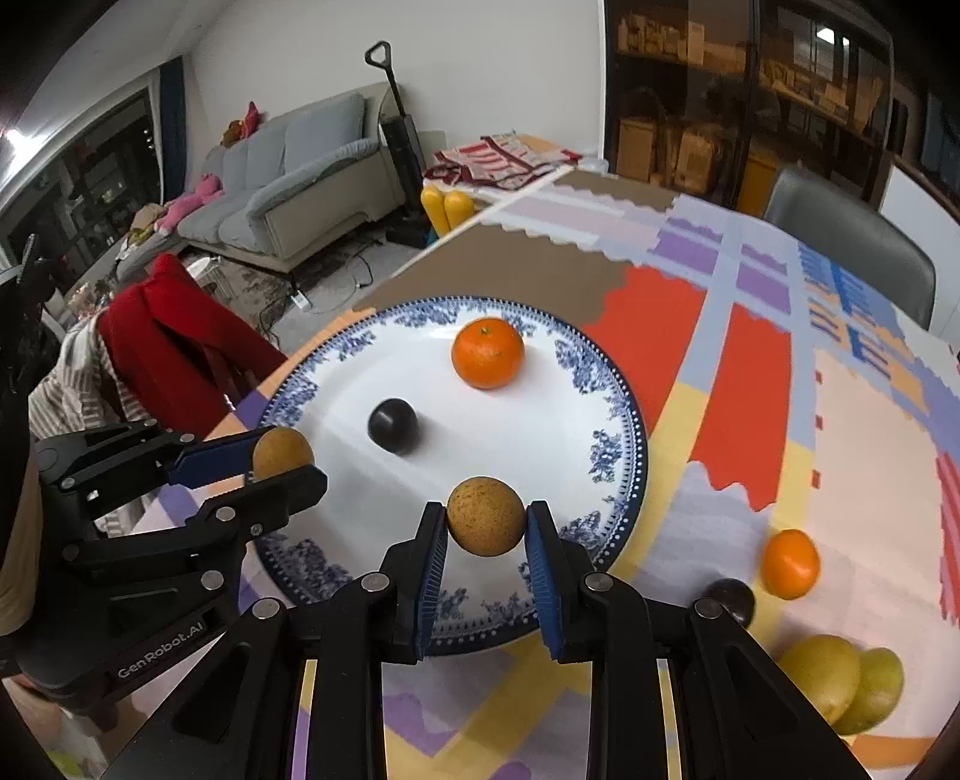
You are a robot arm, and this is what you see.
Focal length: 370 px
1. Is the orange near 488,348 wider than 1 inch in width? Yes or no?
Yes.
2. What 3D move in camera directions (left/right, up/down, forward/back) takes the orange near 488,348 to the position of the blue-and-white plate near 561,434? (Unit: inches)
Right by 1.5 inches, down by 1.8 inches and back by 0.1 inches.
